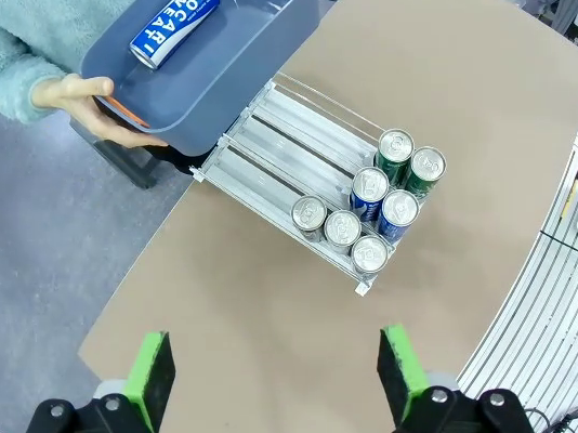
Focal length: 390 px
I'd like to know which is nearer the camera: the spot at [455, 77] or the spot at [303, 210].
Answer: the spot at [303, 210]
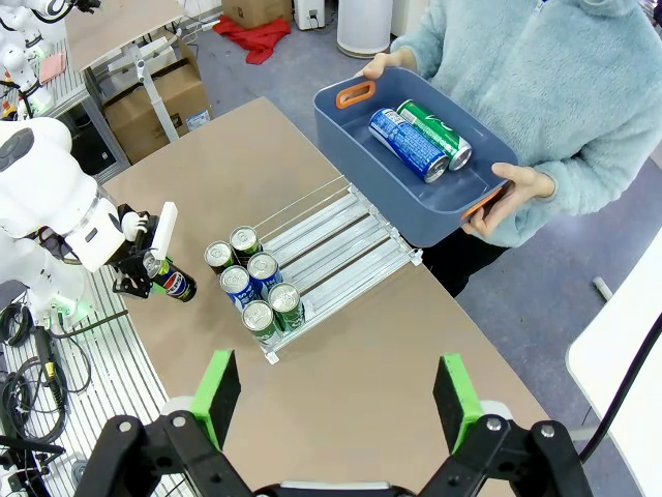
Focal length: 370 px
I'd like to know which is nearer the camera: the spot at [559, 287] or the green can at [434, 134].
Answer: the green can at [434, 134]
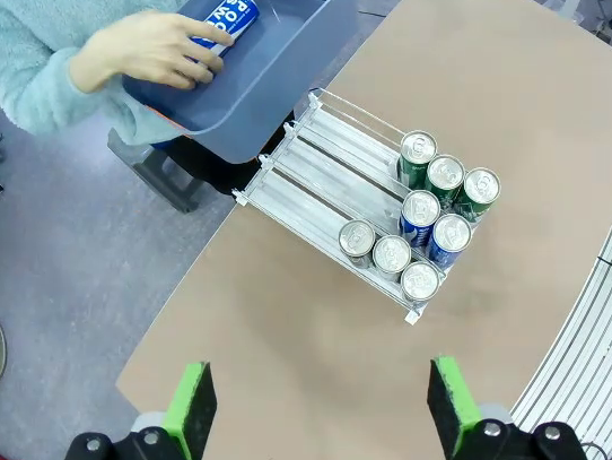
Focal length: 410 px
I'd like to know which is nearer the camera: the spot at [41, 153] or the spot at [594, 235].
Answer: the spot at [594, 235]
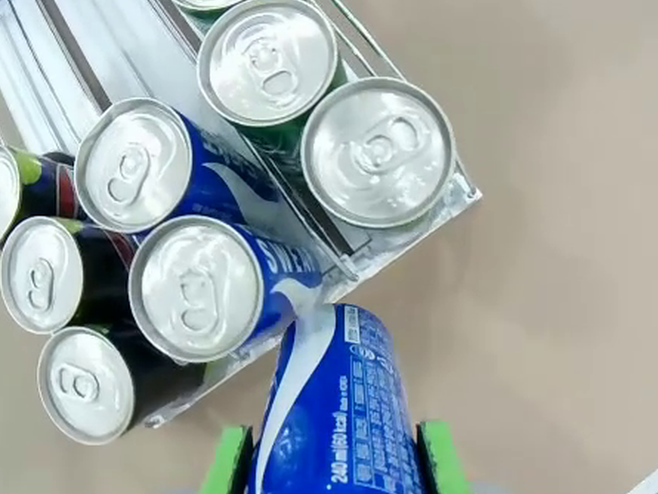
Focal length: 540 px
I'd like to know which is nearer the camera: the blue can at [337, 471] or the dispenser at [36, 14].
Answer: the blue can
